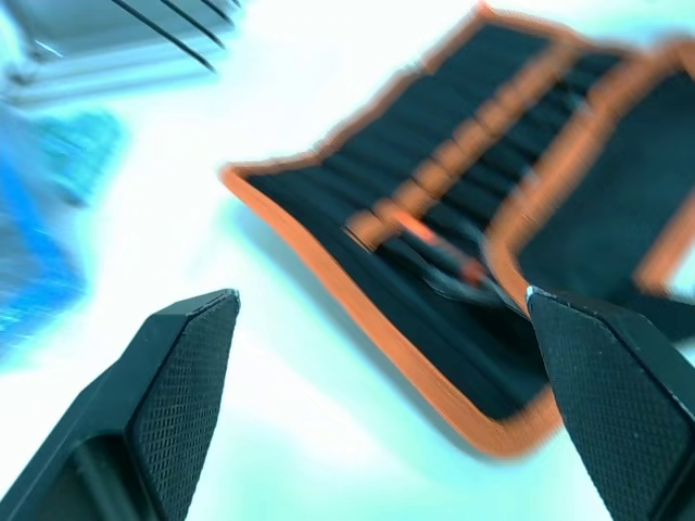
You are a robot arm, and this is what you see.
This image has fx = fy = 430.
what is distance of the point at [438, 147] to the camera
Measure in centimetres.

21.0

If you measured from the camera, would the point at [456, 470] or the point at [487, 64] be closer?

point at [456, 470]

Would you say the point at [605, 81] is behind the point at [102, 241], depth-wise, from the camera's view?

no

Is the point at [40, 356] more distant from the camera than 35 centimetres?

no

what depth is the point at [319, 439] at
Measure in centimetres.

14.8

